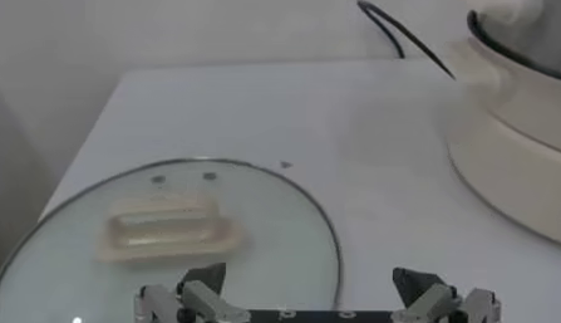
(1) Distance from pixel <70, 87> to pixel <210, 8>? (Unit: cm) Format: JSON
Solution: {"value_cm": 26.1}
(2) Quick one: depth of pixel <309, 69>? (Unit: cm) Format: JSON
Solution: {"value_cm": 63.1}
(3) how far away is pixel <210, 8> from the camera in this shot
(Unit: cm) Format: JSON
Solution: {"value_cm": 60.4}
(4) is pixel <70, 87> further away than 200 centimetres from cam
Format: JSON
Solution: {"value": false}
(5) Work out how far pixel <321, 30> is from pixel <264, 192>. (Unit: cm) Format: JSON
Solution: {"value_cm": 32.9}
(6) Would you say pixel <321, 30> or pixel <181, 196> is farther from the camera? Format: JSON
Solution: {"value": "pixel <321, 30>"}
(7) the depth at pixel <170, 8>? (Unit: cm) Format: JSON
Solution: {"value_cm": 60.1}
(8) Camera distance of pixel <264, 192>? (Unit: cm) Format: JSON
Solution: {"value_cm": 40.4}
